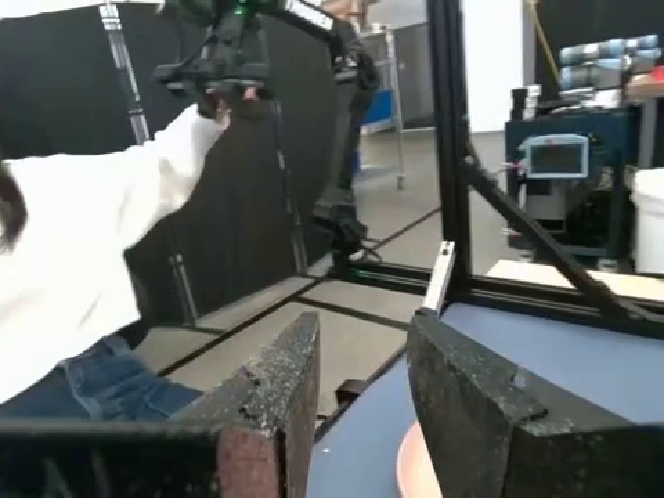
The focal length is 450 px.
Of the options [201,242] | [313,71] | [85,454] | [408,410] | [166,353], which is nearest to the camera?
[85,454]

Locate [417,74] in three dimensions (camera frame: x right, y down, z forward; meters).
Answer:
(0.888, -1.839, 4.721)

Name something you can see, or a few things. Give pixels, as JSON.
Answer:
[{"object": "person", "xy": [40, 278]}]

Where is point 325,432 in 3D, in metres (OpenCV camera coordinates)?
(-0.008, 0.205, 0.496)

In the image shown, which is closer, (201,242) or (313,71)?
(201,242)

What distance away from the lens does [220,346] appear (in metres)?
2.32

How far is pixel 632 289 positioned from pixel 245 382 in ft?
2.48

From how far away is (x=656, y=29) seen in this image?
3486 mm

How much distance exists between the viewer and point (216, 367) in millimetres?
2143

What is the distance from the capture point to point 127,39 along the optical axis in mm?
2062

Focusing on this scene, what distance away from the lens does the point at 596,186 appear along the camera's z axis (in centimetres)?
254.7

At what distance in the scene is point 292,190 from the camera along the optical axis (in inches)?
114.48

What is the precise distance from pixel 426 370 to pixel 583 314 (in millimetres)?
621

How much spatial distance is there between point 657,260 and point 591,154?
2.108 feet

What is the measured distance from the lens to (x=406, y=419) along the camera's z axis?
1.626 ft

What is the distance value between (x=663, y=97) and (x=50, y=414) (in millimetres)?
2753

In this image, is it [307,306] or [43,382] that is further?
[307,306]

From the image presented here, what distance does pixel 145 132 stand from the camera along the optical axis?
85.92 inches
